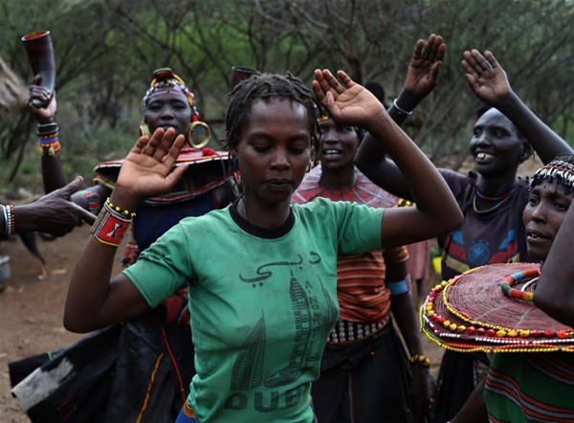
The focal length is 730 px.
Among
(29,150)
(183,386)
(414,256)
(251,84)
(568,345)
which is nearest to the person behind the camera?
(568,345)

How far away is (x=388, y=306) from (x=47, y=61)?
2188mm

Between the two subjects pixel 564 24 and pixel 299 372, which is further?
pixel 564 24

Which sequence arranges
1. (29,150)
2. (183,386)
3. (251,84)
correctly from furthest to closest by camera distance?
(29,150) → (183,386) → (251,84)

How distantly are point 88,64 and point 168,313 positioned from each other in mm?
9191

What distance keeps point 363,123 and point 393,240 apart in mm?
400

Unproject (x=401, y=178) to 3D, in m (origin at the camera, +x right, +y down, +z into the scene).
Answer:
(0.51, -0.15, 3.25)

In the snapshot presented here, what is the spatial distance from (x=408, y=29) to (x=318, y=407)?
445 centimetres

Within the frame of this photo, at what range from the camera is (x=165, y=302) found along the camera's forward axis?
3.37 metres

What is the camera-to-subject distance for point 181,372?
3.34 metres

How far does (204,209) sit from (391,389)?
1.25 m

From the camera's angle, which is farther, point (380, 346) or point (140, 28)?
point (140, 28)

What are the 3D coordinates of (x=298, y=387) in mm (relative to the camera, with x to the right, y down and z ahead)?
(35, 519, 2172)

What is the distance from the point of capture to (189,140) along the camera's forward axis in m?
3.75

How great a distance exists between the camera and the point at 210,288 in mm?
2070

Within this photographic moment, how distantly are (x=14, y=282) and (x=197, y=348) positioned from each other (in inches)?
272

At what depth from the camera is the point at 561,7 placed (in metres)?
6.88

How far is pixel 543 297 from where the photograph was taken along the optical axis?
6.06 feet

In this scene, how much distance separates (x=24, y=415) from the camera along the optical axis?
5.02 metres

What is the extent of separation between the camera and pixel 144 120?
12.7 feet

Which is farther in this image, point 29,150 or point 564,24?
point 29,150

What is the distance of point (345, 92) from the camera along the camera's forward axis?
221 cm

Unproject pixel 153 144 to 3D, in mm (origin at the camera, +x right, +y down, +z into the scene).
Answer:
(-358, -179, 1974)
